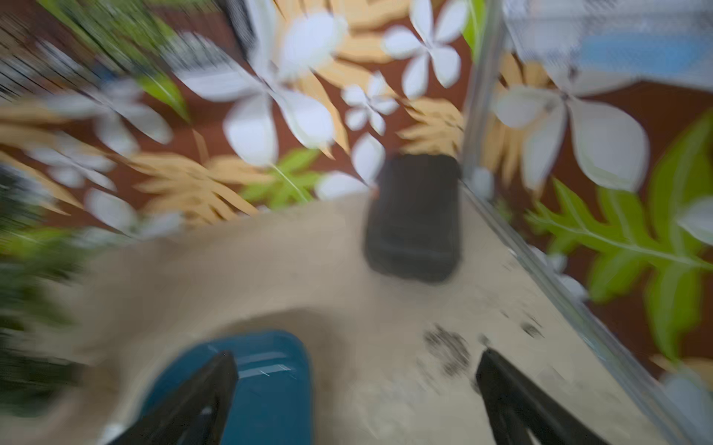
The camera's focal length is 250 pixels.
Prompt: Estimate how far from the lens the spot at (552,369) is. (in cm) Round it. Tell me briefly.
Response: It's roughly 28cm from the lens.

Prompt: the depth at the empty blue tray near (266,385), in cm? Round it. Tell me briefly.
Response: 29cm from the camera.

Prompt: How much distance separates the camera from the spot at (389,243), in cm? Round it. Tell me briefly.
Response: About 34cm.

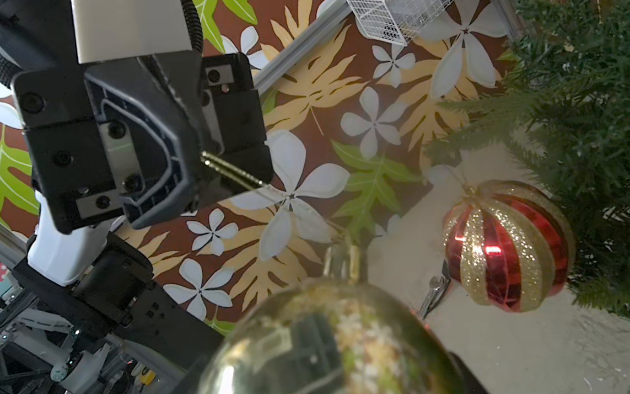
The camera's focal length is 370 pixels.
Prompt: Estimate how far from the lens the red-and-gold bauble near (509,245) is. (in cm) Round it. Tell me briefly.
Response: It's roughly 20cm from the lens.

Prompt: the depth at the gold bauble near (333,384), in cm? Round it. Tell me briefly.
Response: 6cm from the camera.

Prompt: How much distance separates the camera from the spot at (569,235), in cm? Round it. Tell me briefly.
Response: About 21cm.

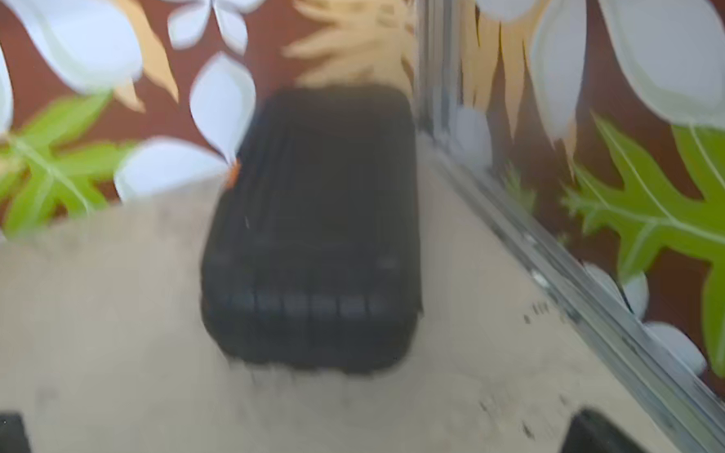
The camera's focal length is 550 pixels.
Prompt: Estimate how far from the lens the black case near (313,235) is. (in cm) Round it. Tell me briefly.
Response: It's roughly 36cm from the lens.

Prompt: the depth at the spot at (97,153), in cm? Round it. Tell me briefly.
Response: 48cm from the camera.

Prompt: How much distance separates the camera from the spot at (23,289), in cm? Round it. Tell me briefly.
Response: About 43cm.

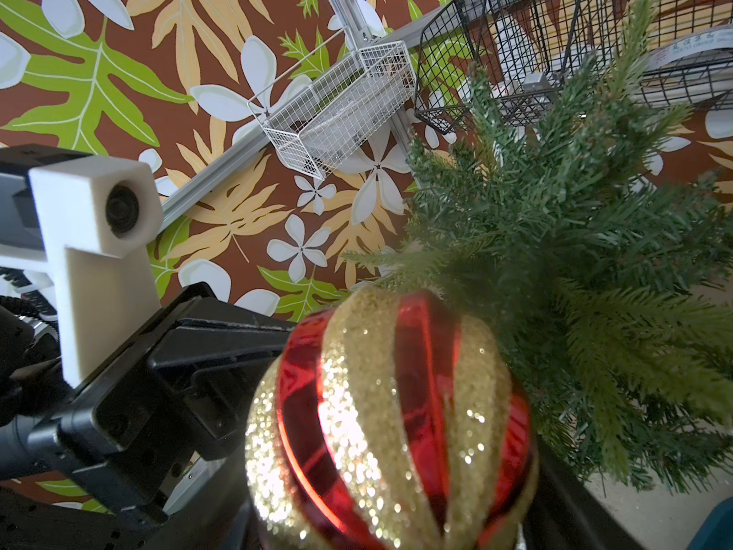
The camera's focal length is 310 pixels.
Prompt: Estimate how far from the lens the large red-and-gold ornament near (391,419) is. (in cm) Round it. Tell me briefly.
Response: It's roughly 6cm from the lens.

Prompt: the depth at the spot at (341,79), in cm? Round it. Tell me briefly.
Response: 65cm from the camera.

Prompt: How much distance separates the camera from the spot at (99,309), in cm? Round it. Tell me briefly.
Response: About 14cm.

